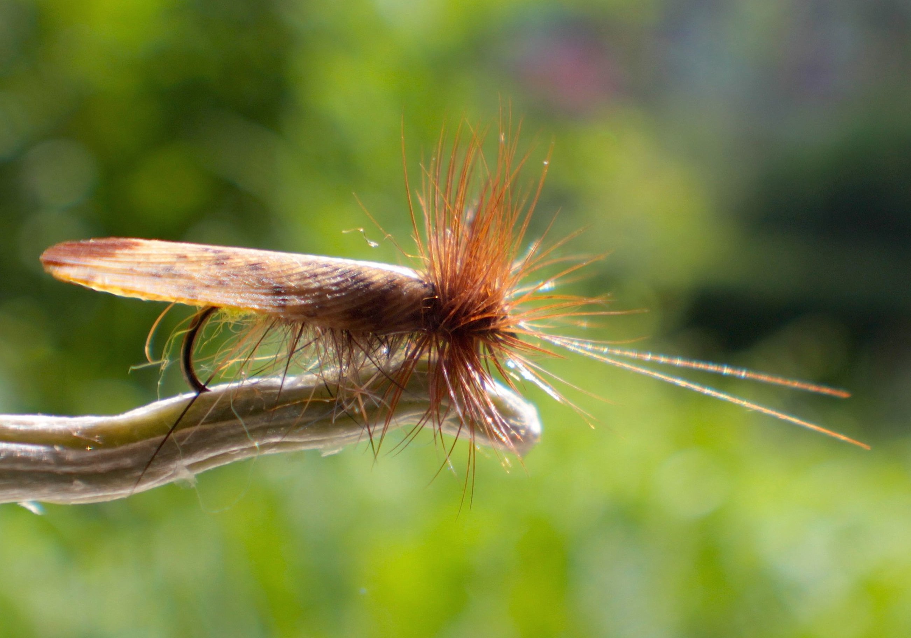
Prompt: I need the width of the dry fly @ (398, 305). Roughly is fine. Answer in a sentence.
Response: The dry fly @ (398, 305) is approximately 15 millimeters in width.

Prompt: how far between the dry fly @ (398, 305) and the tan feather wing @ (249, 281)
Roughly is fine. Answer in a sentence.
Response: The actual distance between the dry fly @ (398, 305) and the tan feather wing @ (249, 281) is close to 8 millimeters.

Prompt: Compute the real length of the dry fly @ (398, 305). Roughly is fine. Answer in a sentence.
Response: Tip to tip, the dry fly @ (398, 305) measures about 39 millimeters.

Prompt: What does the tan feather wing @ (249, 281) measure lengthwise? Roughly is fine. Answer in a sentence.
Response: The real-world length of the tan feather wing @ (249, 281) comes to approximately 16 millimeters.

